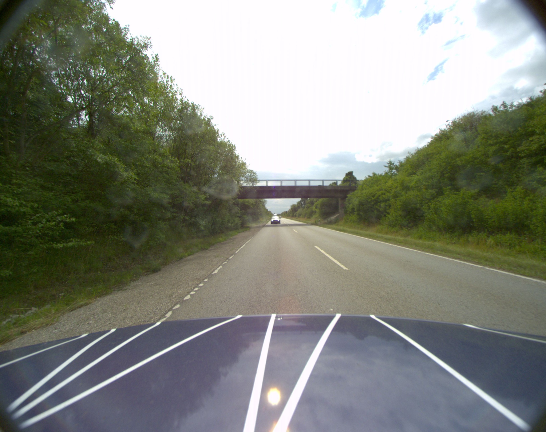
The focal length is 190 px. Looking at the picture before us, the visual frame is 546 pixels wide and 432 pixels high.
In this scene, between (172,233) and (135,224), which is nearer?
(135,224)

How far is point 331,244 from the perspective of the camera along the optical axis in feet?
35.2

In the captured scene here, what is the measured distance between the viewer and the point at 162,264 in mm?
8122

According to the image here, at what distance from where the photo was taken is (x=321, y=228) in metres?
23.2

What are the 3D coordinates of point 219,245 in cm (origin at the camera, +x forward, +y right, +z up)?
(1323, -374, -185)

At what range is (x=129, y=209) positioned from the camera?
29.9 feet

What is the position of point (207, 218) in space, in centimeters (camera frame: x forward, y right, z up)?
(1616, -560, -3)

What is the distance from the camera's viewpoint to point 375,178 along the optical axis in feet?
77.9

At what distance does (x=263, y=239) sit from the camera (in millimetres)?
13499

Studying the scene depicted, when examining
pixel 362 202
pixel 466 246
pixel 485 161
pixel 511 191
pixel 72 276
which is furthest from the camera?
pixel 362 202

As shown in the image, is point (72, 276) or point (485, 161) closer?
point (72, 276)

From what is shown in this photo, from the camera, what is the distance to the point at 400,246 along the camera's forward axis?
31.5ft

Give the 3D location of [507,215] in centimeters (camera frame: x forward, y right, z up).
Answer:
(840, 1021, 13)

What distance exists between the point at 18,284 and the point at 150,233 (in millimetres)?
4439

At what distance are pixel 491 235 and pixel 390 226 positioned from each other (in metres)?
7.45

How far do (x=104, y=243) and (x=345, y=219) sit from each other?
25.5 m

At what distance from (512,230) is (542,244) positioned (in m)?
1.24

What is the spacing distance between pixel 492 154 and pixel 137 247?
20098 millimetres

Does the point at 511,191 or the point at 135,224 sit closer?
the point at 135,224

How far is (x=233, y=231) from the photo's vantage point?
22209mm

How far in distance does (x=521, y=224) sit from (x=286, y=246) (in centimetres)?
1030

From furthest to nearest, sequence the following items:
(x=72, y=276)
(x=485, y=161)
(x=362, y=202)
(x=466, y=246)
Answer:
(x=362, y=202), (x=485, y=161), (x=466, y=246), (x=72, y=276)

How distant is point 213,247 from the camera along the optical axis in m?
11.9
